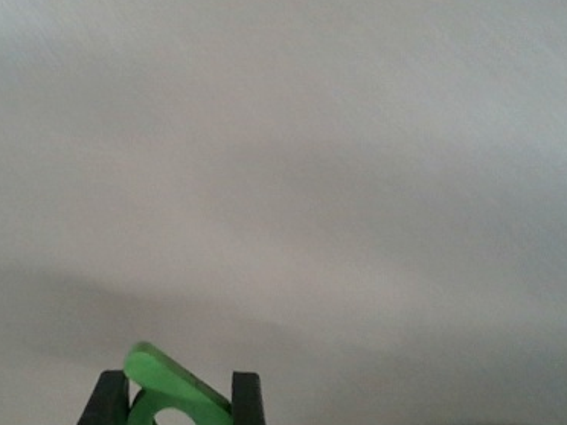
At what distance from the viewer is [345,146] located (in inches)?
7.82

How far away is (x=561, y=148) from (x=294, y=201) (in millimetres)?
89

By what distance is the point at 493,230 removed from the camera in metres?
0.208

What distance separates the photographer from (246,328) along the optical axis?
20.8 cm

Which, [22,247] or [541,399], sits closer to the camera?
[22,247]

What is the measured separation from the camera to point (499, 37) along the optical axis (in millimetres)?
195

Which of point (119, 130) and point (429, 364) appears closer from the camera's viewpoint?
point (119, 130)

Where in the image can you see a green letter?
(176, 412)

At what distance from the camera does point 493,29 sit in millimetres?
195

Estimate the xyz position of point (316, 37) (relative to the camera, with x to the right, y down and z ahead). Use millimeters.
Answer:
(10, -56, 191)

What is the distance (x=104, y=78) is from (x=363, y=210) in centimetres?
9.7

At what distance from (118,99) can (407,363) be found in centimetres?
13.6

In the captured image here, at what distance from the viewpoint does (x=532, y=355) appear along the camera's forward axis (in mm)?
218

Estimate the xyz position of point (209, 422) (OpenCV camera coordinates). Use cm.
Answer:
(-1.9, 5.4, 15.1)

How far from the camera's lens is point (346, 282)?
0.208m

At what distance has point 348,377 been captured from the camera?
0.214 m

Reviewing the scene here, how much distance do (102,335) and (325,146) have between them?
0.335ft

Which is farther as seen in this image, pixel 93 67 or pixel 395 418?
pixel 395 418
